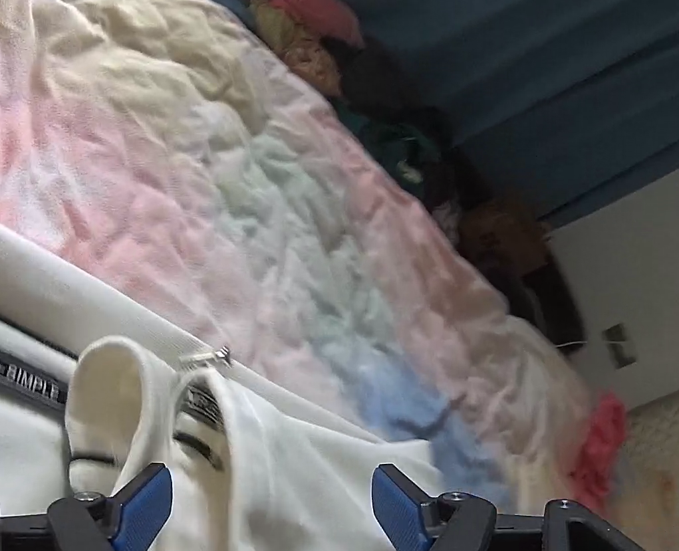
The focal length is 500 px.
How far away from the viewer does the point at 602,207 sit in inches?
80.05

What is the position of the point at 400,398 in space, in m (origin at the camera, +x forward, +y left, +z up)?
(0.453, -0.059, -0.114)

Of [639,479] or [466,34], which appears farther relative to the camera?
[466,34]

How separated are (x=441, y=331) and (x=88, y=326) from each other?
50.8cm

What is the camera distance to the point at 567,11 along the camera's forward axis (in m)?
1.477

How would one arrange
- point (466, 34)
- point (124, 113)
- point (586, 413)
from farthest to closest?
1. point (466, 34)
2. point (586, 413)
3. point (124, 113)

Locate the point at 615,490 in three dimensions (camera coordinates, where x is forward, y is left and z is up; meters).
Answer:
(1.096, -0.768, -0.536)

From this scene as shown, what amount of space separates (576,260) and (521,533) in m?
2.147

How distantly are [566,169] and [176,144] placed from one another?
76.54 inches

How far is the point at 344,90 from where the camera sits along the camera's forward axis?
1271mm

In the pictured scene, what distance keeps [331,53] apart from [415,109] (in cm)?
31.1

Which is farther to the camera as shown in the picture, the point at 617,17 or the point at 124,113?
the point at 617,17

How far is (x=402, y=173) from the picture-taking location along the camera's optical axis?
1301mm

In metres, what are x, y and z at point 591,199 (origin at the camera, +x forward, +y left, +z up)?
(2.015, -1.136, 0.373)

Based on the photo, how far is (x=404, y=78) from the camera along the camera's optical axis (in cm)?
151.4

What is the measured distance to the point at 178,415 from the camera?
0.200 meters

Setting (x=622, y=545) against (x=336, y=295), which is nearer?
(x=622, y=545)

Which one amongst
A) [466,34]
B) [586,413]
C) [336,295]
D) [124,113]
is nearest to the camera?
[124,113]

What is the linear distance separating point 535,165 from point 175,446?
200.6cm

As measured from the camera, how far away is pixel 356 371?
16.50 inches

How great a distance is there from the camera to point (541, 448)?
2.731 feet

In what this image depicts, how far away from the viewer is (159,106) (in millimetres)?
351

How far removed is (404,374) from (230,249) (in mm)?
228
